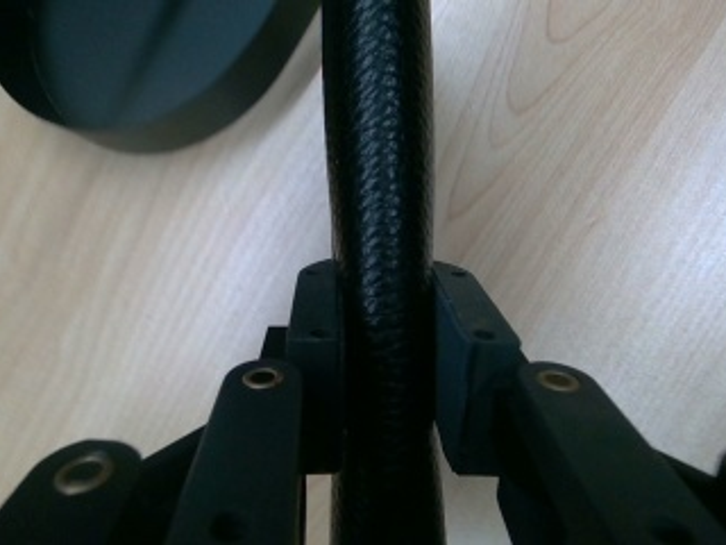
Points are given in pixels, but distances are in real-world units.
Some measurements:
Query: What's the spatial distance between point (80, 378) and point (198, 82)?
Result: ~14.5 centimetres
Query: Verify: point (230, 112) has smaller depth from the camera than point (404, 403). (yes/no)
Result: No
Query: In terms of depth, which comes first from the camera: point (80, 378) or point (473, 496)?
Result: Point (473, 496)
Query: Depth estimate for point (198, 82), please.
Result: ~21.7 centimetres
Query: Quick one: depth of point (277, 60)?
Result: ~20.3 centimetres
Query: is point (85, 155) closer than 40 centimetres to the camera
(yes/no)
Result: Yes
